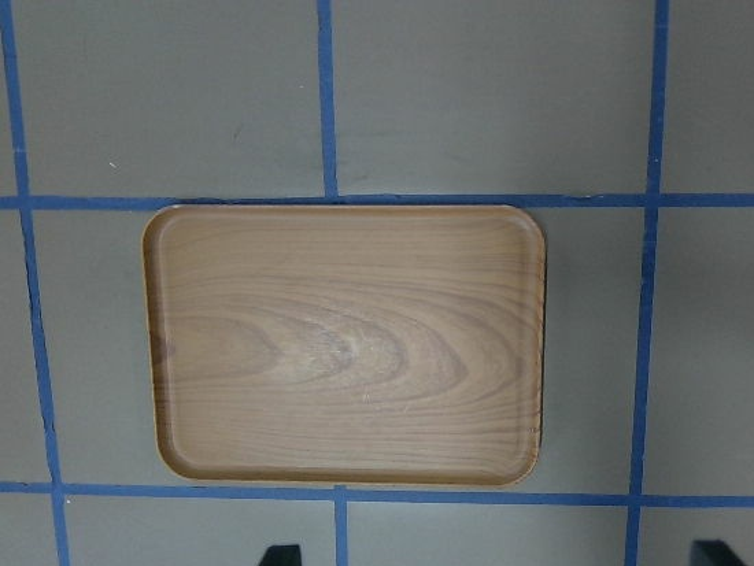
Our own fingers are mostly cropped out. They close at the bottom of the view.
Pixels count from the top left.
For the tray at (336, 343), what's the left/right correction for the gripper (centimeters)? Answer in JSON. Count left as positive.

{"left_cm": 9.7}

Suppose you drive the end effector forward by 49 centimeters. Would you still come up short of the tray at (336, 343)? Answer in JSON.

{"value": false}

